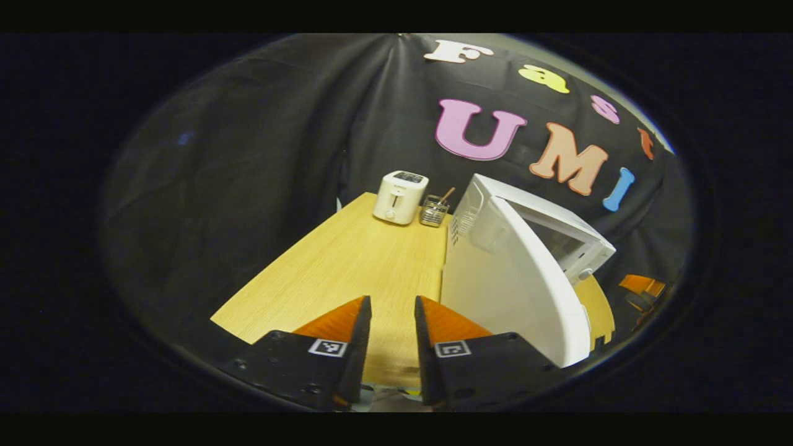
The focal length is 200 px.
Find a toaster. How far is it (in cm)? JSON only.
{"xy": [399, 197], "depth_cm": 55.8}
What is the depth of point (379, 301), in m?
0.336
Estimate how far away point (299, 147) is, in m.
0.480
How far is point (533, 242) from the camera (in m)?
0.177
